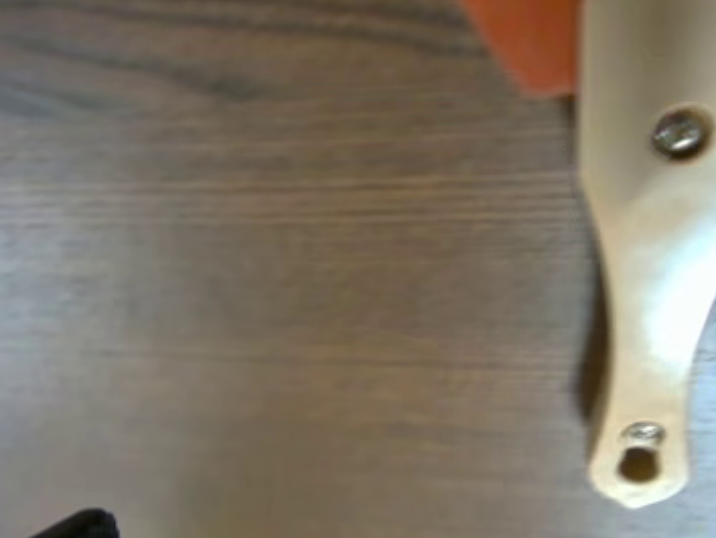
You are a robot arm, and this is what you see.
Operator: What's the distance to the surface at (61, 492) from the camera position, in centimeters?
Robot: 26.6 cm.
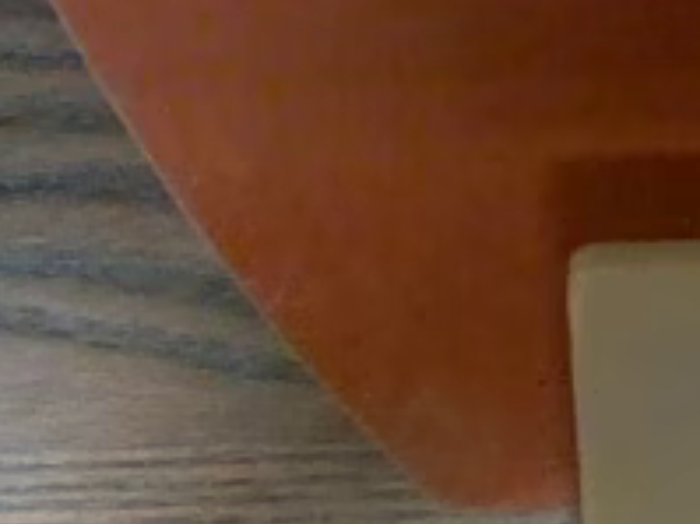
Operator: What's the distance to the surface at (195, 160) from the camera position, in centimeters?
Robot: 6.6 cm.
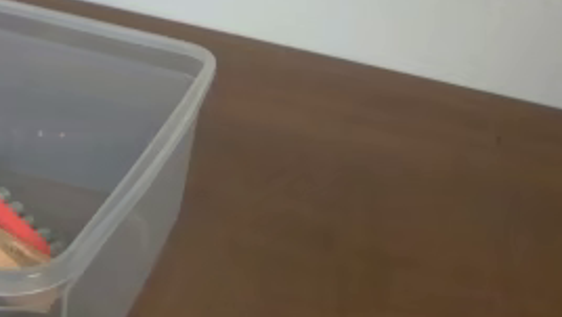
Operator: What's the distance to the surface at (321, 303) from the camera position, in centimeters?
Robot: 35.6 cm.
